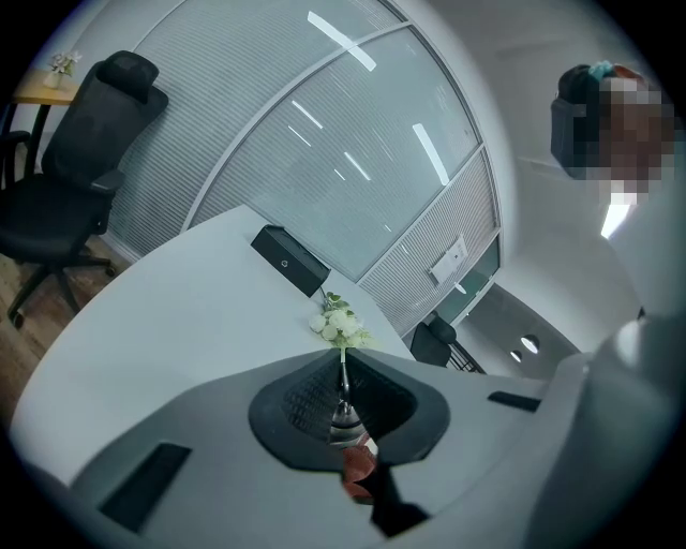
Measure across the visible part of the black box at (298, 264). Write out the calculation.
Physical span ≈ 23.8 cm
Edges: (260, 231), (321, 285)
Span in pixels = √((321 − 260)² + (285 − 231)²) = 81 px
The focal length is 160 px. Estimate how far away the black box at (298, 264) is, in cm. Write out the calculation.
Depth = focal length × physical span ÷ span in pixels = 160 × 23.8 ÷ 81 = 47.0 cm
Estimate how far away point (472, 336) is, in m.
2.25
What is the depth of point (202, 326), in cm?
17.2
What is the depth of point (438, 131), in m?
0.79
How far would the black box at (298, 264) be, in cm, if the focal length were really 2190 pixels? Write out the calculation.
Depth = focal length × physical span ÷ span in pixels = 2190 × 23.8 ÷ 81 = 643.5 cm
